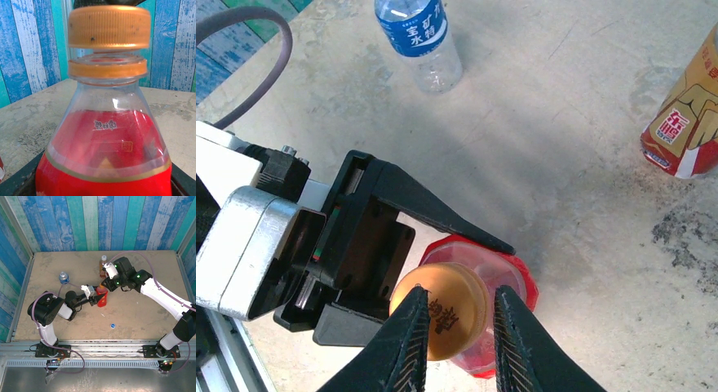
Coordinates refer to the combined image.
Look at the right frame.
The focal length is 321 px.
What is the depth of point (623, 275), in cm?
28.9
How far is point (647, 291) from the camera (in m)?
0.280
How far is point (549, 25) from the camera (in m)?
0.391
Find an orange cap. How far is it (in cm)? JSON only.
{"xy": [442, 310], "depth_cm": 10.3}
